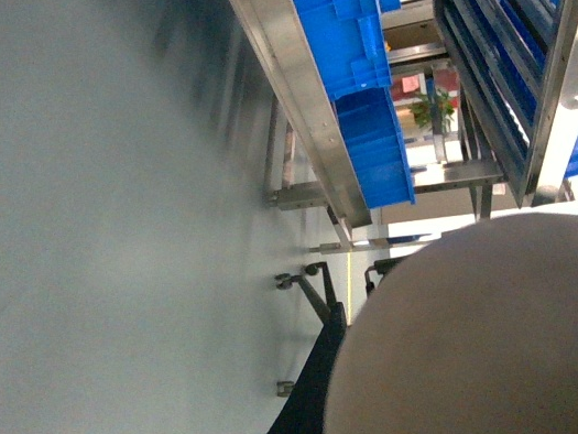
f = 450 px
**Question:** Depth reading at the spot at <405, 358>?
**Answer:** 90 mm.

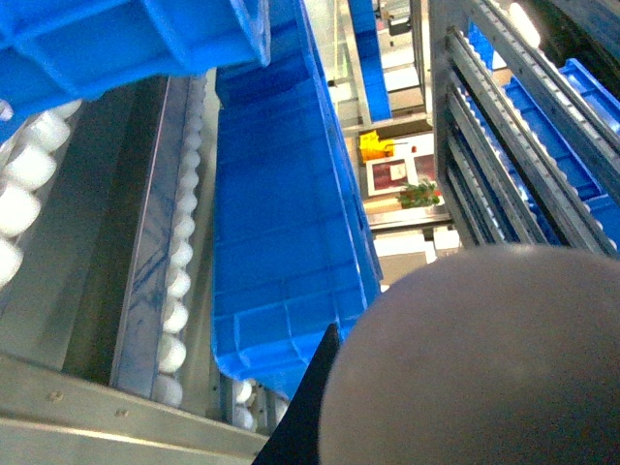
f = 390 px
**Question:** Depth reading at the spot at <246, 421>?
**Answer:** 442 mm.

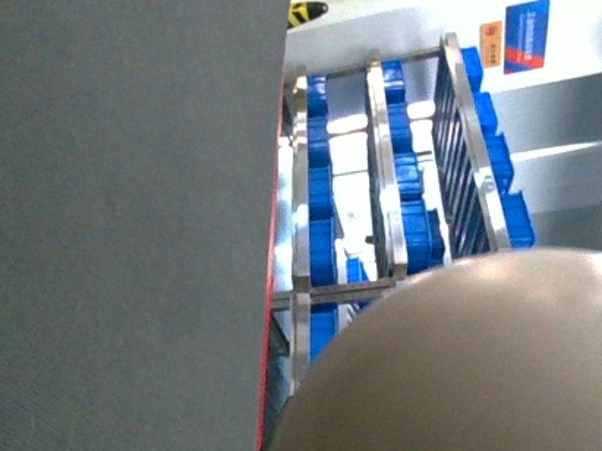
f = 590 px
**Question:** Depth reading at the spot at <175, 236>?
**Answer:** 523 mm.

